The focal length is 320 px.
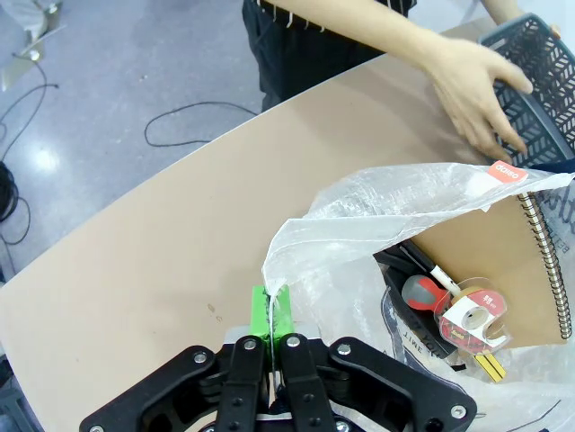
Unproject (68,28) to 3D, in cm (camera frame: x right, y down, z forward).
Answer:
(-150.0, -135.6, 146.9)

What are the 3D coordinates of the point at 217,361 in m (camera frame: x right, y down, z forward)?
(-0.026, 0.043, 0.101)

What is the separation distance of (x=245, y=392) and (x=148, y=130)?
151.2 centimetres

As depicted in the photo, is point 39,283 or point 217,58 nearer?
point 39,283

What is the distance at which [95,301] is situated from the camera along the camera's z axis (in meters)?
0.331

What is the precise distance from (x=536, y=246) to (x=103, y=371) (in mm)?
441

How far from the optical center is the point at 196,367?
0.308ft

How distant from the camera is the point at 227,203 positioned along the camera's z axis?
1.194 ft

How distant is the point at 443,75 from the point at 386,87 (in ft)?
0.472

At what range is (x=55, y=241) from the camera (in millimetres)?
1240

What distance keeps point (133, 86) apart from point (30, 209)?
2.699 feet

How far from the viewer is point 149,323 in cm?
33.0

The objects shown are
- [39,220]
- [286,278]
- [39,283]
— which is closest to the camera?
[286,278]

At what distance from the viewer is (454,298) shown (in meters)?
0.257

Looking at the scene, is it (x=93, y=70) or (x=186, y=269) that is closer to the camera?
(x=186, y=269)

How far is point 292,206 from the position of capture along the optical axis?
1.201ft

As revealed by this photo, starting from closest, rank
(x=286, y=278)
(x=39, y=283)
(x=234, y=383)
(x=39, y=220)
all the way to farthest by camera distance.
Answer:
1. (x=234, y=383)
2. (x=286, y=278)
3. (x=39, y=283)
4. (x=39, y=220)

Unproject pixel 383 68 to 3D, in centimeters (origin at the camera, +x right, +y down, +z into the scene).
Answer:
(12.9, -23.6, 41.8)

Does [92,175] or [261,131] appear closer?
[261,131]

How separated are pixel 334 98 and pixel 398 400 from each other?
1.279 feet

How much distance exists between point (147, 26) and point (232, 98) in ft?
2.648

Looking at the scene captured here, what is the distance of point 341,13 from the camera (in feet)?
0.971

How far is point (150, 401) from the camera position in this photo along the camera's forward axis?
78mm
